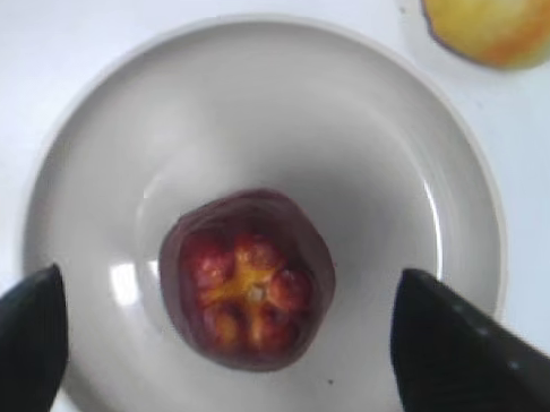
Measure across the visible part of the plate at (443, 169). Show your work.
Physical size ≈ 21.9 cm
Edges: (25, 234), (501, 234)
Apparent size = 501 − 25 = 476 px
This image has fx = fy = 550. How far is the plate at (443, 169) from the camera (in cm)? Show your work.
Distance = focal length × physical size / apparent size = 550 × 21.9 / 476 = 25.3 cm
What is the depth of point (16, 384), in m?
0.095
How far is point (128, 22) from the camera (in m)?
0.265
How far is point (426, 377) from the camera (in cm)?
10.4
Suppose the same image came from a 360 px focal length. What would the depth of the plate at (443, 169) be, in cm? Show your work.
Distance = focal length × physical size / apparent size = 360 × 21.9 / 476 = 16.6 cm
